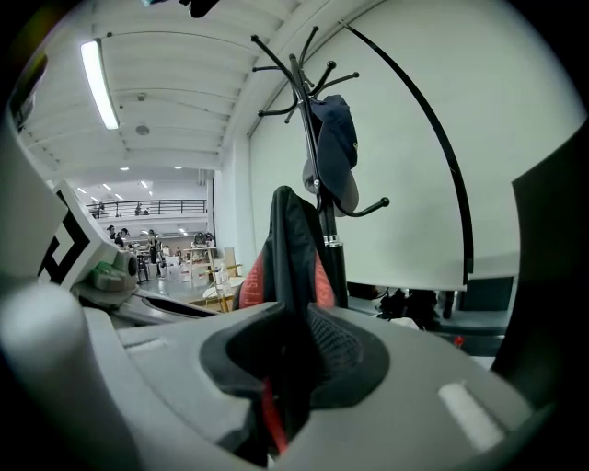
Query: I need to know which of the point at (x=183, y=276) and the point at (x=389, y=258) is farther from the camera. Reply in plain English.
Result: For the point at (x=183, y=276) versus the point at (x=389, y=258), the deeper object is the point at (x=183, y=276).
Query: Looking at this photo, what's the depth of the point at (x=368, y=187)? Reply in plain English.
Result: Relative to the camera, the point at (x=368, y=187) sits at a depth of 56.0 cm.
Query: is the point at (x=402, y=282) more distant from the lens than the point at (x=367, y=235)
Result: no
Query: How far off is the point at (x=368, y=187) from the point at (x=367, y=235)? Reply in plain English.
Result: The straight-line distance between the point at (x=367, y=235) and the point at (x=368, y=187) is 21.4 cm.
Query: The point at (x=168, y=279) — depth? Reply in plain English.
Result: The camera sees the point at (x=168, y=279) at a depth of 285.8 cm.
Query: How far does the camera sit from the point at (x=364, y=126)? Reply in plain English.
Result: In camera coordinates, the point at (x=364, y=126) has a depth of 52.6 cm.
